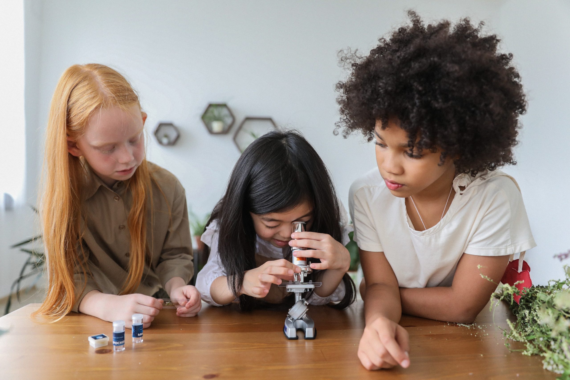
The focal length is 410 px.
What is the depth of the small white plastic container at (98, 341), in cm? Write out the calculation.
Opposite edges: (89, 342), (109, 338)
Real size ~ 4.2 cm
Size in the image = sqrt((109 - 89)**2 + (342 - 338)**2) = 20 px
Depth = focal length * real size / size in the image = 410 * 4.2 / 20 = 86.1 cm
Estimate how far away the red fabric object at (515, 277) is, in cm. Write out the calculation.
Opposite edges: (514, 259), (518, 302)
Real size ~ 12.0 cm
Size in the image = sqrt((518 - 514)**2 + (302 - 259)**2) = 43 px
Depth = focal length * real size / size in the image = 410 * 12.0 / 43 = 114.4 cm
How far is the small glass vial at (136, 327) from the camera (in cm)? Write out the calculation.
Opposite edges: (137, 313), (137, 342)
Real size ~ 6.4 cm
Size in the image = 342 - 313 = 29 px
Depth = focal length * real size / size in the image = 410 * 6.4 / 29 = 90.5 cm
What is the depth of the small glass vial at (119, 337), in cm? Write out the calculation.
Opposite edges: (118, 320), (118, 351)
Real size ~ 6.4 cm
Size in the image = 351 - 320 = 31 px
Depth = focal length * real size / size in the image = 410 * 6.4 / 31 = 84.6 cm
